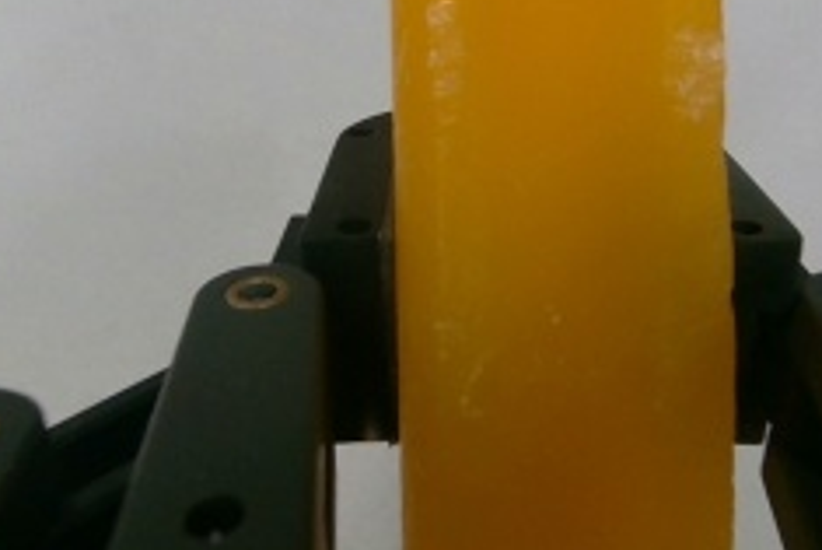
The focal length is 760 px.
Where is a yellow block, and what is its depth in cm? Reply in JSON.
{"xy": [564, 222], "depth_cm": 7.4}
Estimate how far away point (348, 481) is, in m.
0.193
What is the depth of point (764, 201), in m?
0.090
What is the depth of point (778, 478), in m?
0.081
